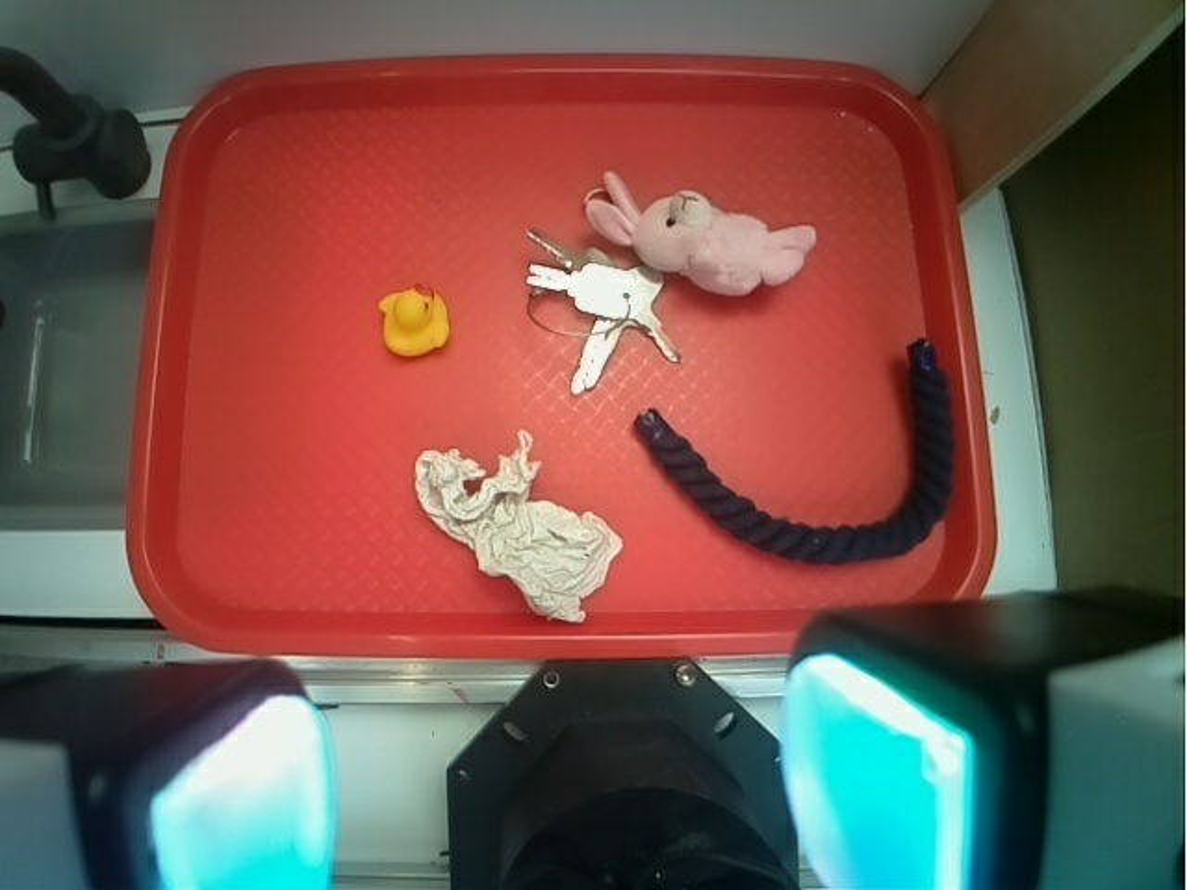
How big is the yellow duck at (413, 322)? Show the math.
Actual span: about 3.2 cm
Edge pixels: (383, 328), (448, 316)
Span in the image = sqrt((448 - 383)^2 + (328 - 316)^2) = 66 px
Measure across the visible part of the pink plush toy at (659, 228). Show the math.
Actual span: about 10.3 cm
Edge pixels: (584, 206), (797, 270)
Span in the image = sqrt((797 - 584)^2 + (270 - 206)^2) = 222 px
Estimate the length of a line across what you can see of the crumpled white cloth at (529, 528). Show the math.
Actual span: about 8.8 cm
Edge pixels: (455, 451), (591, 592)
Span in the image = sqrt((591 - 455)^2 + (592 - 451)^2) = 196 px
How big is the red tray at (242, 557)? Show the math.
Actual span: about 40.0 cm
Edge pixels: (141, 357), (974, 357)
Span in the image = 974 - 141 = 833 px
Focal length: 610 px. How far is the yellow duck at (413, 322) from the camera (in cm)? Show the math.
Distance = focal length * actual span / span in the image = 610 * 3.2 / 66 = 29.6 cm
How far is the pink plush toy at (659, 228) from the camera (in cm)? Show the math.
Distance = focal length * actual span / span in the image = 610 * 10.3 / 222 = 28.3 cm
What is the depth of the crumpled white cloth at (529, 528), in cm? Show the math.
Distance = focal length * actual span / span in the image = 610 * 8.8 / 196 = 27.4 cm
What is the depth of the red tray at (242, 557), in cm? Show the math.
Distance = focal length * actual span / span in the image = 610 * 40.0 / 833 = 29.3 cm
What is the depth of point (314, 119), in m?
0.310
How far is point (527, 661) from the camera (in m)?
0.276
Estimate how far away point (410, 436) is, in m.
0.292
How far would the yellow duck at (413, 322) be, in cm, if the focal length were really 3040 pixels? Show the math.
Distance = focal length * actual span / span in the image = 3040 * 3.2 / 66 = 147.4 cm
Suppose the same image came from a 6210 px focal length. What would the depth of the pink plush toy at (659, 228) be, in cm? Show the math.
Distance = focal length * actual span / span in the image = 6210 * 10.3 / 222 = 288.1 cm
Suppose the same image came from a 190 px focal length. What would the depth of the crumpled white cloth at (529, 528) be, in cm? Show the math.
Distance = focal length * actual span / span in the image = 190 * 8.8 / 196 = 8.5 cm
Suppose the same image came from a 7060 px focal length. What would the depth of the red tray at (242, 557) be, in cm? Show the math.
Distance = focal length * actual span / span in the image = 7060 * 40.0 / 833 = 339.0 cm
